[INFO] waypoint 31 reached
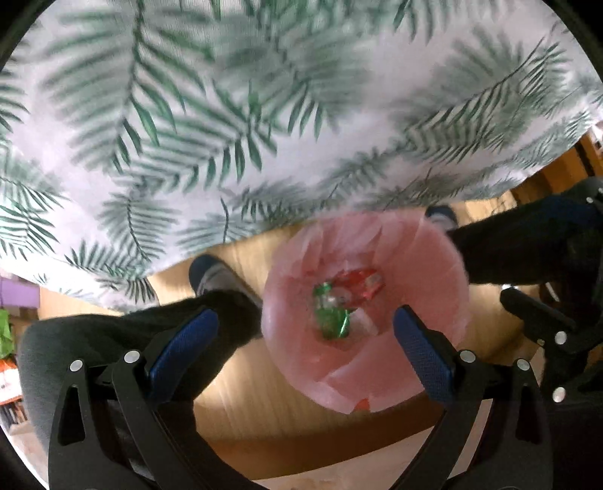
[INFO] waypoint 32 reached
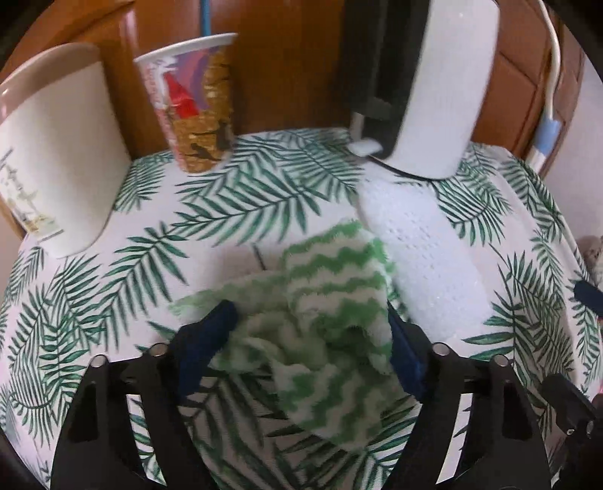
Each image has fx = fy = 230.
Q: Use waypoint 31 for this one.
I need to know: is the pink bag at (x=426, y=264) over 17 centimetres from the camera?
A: yes
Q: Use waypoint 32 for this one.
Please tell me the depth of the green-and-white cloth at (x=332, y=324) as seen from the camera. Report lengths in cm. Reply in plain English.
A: The camera's distance to the green-and-white cloth at (x=332, y=324) comes out to 9 centimetres.
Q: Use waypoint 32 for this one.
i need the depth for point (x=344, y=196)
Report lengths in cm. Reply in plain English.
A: The range from the camera to point (x=344, y=196) is 19 centimetres.
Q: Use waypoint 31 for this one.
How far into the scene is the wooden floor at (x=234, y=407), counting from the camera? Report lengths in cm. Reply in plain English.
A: The estimated depth of the wooden floor at (x=234, y=407) from the camera is 53 centimetres.
